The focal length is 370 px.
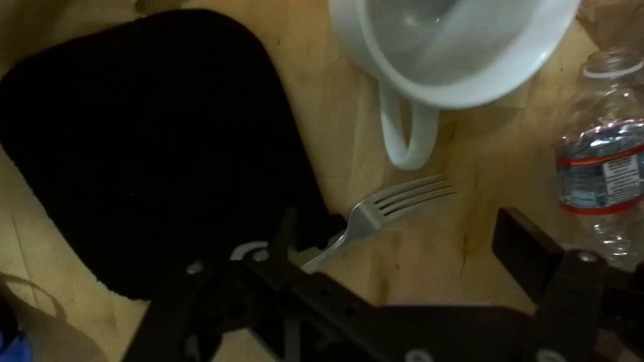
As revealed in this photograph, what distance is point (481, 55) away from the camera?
0.523ft

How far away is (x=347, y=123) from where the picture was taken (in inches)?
9.41

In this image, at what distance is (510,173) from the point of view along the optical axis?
271 mm

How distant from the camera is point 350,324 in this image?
8.0 centimetres

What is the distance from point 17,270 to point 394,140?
10.06 inches

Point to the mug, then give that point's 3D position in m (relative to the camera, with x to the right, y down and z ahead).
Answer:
(352, 29), at (0.010, -0.056, 0.136)

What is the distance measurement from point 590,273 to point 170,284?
118 mm

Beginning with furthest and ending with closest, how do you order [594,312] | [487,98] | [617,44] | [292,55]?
[617,44] → [292,55] → [487,98] → [594,312]

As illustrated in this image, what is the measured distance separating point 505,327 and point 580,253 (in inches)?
1.95

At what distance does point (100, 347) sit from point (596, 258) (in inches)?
12.37

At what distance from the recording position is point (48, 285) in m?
0.249

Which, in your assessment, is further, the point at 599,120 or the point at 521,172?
the point at 521,172

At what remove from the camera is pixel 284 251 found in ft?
0.408

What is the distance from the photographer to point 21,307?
0.253 meters

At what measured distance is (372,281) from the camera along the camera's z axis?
29.3 centimetres

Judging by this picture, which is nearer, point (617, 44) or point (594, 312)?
point (594, 312)

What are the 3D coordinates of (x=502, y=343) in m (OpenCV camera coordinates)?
(0.040, 0.036, 0.083)

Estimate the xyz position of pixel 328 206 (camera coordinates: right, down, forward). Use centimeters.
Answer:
(0.3, 1.7, 26.1)
